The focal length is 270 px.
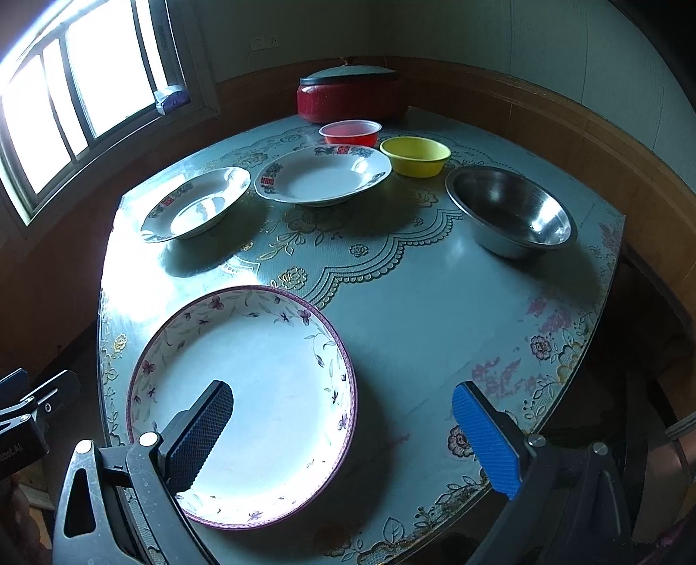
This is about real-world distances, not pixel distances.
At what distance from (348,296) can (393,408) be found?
0.117m

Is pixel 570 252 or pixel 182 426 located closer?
pixel 182 426

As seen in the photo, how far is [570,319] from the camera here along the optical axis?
21.7cm

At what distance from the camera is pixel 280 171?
0.389m

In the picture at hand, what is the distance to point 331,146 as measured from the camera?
16.28 inches

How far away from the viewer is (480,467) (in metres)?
0.155

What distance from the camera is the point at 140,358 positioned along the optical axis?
200 millimetres

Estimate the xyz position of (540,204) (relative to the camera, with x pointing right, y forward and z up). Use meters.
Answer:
(0.274, 0.279, 0.135)

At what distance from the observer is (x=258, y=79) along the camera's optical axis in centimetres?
98.3

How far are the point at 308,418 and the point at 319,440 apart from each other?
2.0 cm

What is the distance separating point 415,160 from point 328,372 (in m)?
0.323

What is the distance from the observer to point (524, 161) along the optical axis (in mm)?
450

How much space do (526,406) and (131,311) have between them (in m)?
0.461

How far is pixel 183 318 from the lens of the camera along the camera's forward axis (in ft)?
0.748

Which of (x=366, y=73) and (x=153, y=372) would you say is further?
(x=366, y=73)

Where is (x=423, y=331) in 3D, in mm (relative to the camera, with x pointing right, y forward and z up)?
(72, 231, -27)

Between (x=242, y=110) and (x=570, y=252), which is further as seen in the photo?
(x=242, y=110)

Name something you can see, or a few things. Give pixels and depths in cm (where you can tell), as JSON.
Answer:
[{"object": "tabletop", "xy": [413, 313], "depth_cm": 24.4}, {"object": "translucent red bowl", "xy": [350, 132]}, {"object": "window", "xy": [65, 100]}, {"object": "red pot", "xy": [352, 93], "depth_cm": 51.7}, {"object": "large plate", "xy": [244, 404], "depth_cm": 19.7}, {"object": "yellow bowl", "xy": [415, 157]}]
